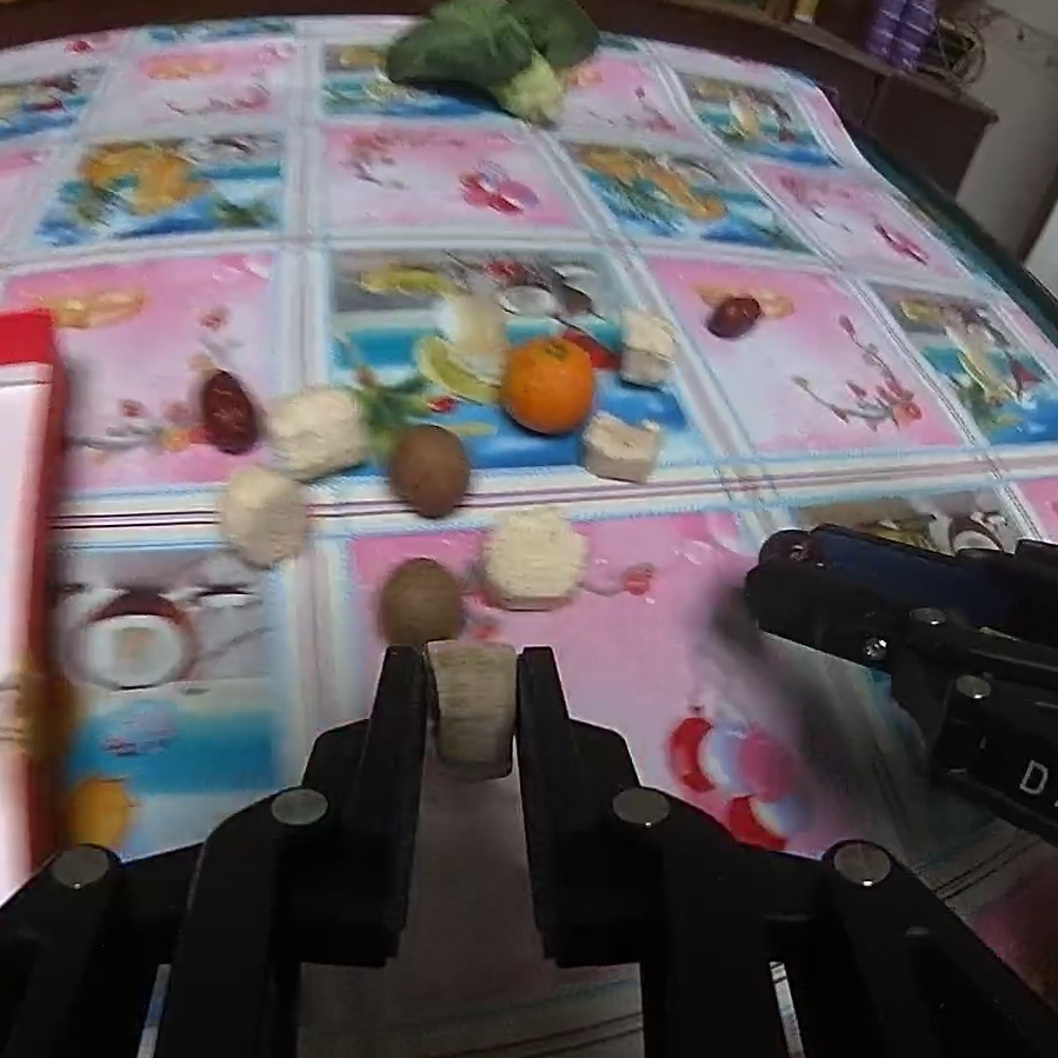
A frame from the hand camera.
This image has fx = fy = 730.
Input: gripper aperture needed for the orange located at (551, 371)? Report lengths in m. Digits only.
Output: 0.029
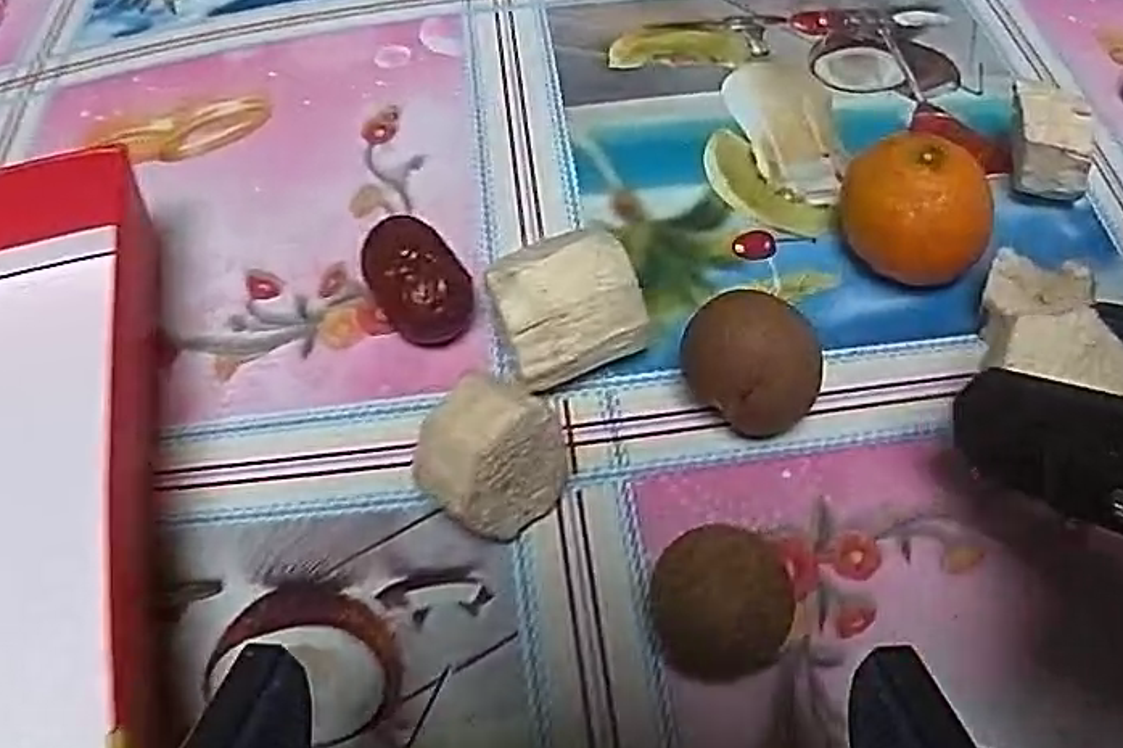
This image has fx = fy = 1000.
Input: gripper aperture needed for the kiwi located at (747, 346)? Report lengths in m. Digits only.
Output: 0.025
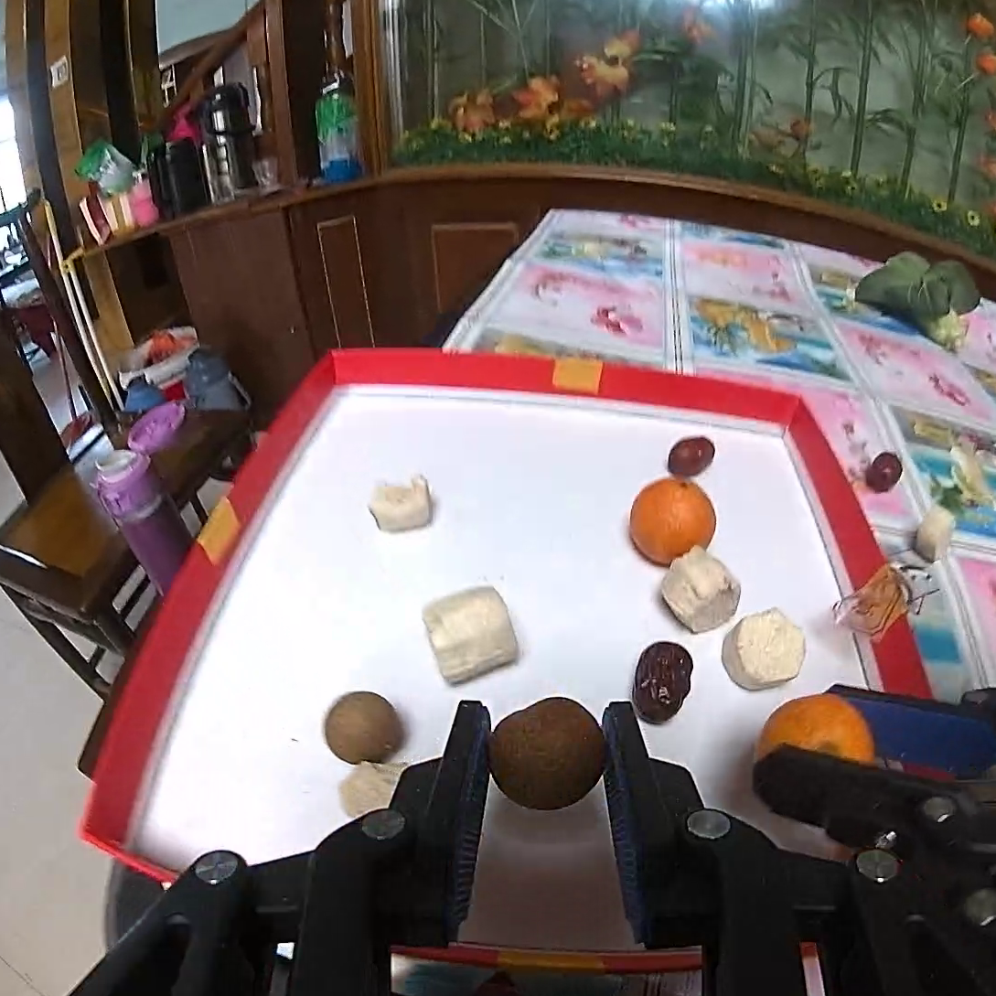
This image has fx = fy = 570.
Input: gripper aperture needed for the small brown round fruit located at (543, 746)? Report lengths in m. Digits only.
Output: 0.024
